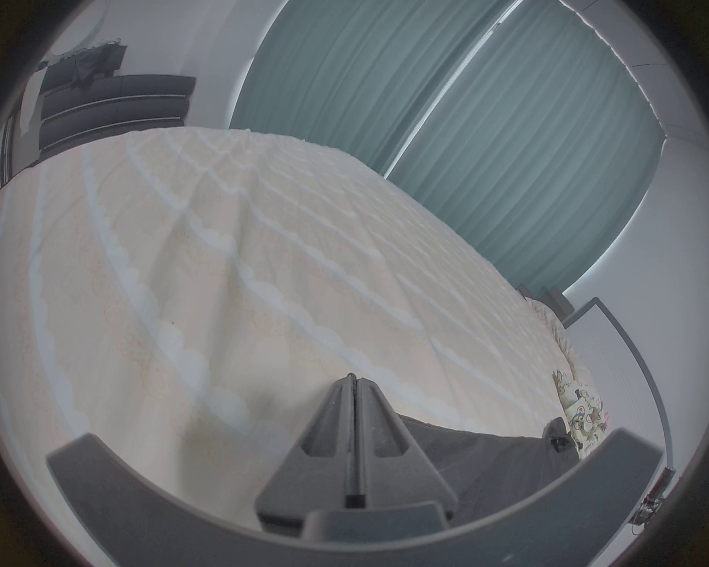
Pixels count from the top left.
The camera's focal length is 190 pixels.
Tell me the distance between the camera and the spot at (x=238, y=335). Report lengths in centimeters. 10.7 centimeters
For this image, is the camera closer to the spot at (x=454, y=420) or not, when compared with the spot at (x=455, y=328)? Reply YES or NO. YES
Please tell me the depth of the spot at (x=184, y=315) as seen from the camera. Report lengths in centimeters. 9.3 centimeters
Depth order question: does the spot at (x=505, y=186) come after the spot at (x=218, y=253) going away from the camera? Reply YES or NO. YES
What's the range from the camera to the spot at (x=213, y=140)? Report lengths in centimeters. 27.7 centimeters
